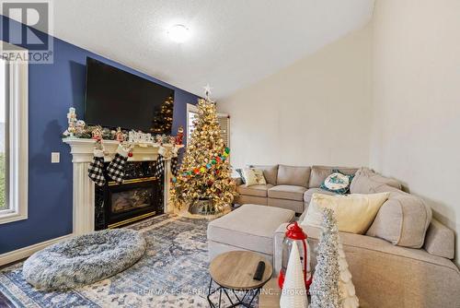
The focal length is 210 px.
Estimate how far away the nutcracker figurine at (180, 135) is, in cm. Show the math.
Edges: (180, 126), (179, 144)
Actual size ≈ 37.2 cm
Size in the image = √((180 − 179)² + (144 − 126)²) = 18 px
Distance = focal length × actual size ÷ size in the image = 210 × 37.2 ÷ 18 = 434.0 cm
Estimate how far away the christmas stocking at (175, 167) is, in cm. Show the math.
Edges: (174, 157), (174, 175)
Actual size ≈ 36.6 cm
Size in the image = 175 − 157 = 18 px
Distance = focal length × actual size ÷ size in the image = 210 × 36.6 ÷ 18 = 427.0 cm
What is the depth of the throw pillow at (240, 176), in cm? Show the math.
Edges: (237, 168), (245, 183)
Actual size ≈ 36.2 cm
Size in the image = √((245 − 237)² + (183 − 168)²) = 17 px
Distance = focal length × actual size ÷ size in the image = 210 × 36.2 ÷ 17 = 447.2 cm
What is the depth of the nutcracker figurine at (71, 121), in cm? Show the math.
Edges: (72, 106), (71, 136)
Actual size ≈ 35.5 cm
Size in the image = √((72 − 71)² + (136 − 106)²) = 30 px
Distance = focal length × actual size ÷ size in the image = 210 × 35.5 ÷ 30 = 248.5 cm
